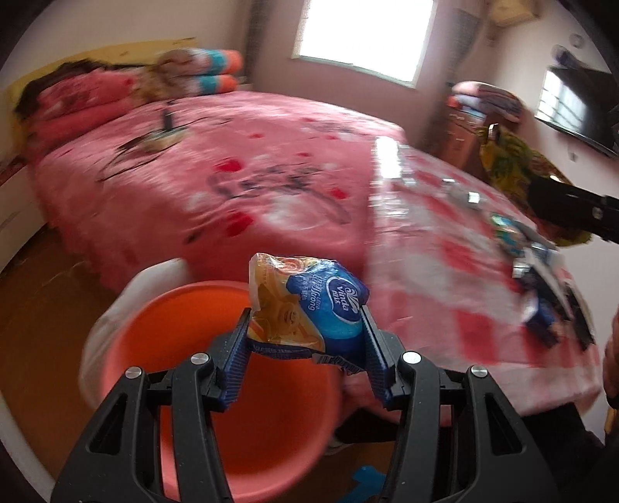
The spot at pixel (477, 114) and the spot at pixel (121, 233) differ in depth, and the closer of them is the spot at pixel (121, 233).
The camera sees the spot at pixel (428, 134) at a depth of 2153mm.
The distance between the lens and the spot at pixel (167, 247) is 355mm.
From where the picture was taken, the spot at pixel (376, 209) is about 290mm away.
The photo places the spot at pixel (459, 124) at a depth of 1526mm.
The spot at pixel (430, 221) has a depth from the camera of 281mm.
